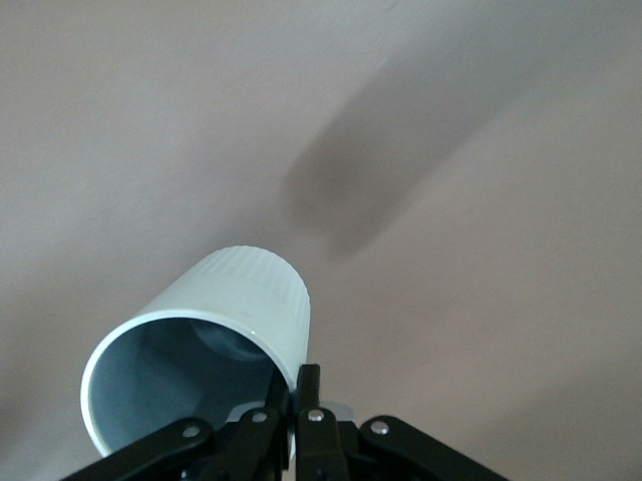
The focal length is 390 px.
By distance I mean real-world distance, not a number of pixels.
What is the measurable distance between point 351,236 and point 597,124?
21.1 cm

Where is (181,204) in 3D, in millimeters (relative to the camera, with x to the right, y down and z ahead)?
(-121, -31, 328)

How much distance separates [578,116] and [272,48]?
9.35 inches

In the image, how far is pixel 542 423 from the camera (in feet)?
1.335

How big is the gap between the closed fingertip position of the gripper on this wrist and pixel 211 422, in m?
0.056

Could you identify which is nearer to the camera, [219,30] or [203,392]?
[203,392]

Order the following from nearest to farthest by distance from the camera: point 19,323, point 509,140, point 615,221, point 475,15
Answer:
1. point 475,15
2. point 509,140
3. point 615,221
4. point 19,323

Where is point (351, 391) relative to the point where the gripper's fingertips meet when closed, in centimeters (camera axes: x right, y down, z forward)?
(4.0, 9.6, 23.9)

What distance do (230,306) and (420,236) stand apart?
0.759 ft

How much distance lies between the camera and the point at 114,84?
0.291 metres

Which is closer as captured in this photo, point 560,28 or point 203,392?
point 203,392

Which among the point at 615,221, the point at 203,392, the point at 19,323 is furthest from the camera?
the point at 19,323

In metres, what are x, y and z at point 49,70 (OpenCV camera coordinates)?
(-0.203, -0.127, 0.285)

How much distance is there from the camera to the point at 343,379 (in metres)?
0.396

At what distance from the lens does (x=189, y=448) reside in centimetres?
10.3

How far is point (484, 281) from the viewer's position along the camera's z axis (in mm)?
351

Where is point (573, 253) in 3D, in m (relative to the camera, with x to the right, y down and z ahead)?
(0.219, 0.010, 0.338)

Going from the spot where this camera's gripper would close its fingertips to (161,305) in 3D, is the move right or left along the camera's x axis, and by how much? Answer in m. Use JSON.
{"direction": "left", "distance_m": 0.047}

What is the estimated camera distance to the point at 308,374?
149mm

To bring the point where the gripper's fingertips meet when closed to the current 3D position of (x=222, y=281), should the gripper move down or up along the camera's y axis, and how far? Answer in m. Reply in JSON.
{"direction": "up", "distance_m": 0.044}

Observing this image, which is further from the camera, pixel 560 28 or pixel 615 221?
pixel 615 221

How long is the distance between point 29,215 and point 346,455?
0.352 metres

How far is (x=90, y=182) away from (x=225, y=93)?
0.136m

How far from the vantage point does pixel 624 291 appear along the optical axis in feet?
1.140

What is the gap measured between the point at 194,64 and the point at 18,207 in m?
0.198

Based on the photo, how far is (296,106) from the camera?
295 mm

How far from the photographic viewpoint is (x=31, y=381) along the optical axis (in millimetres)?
407
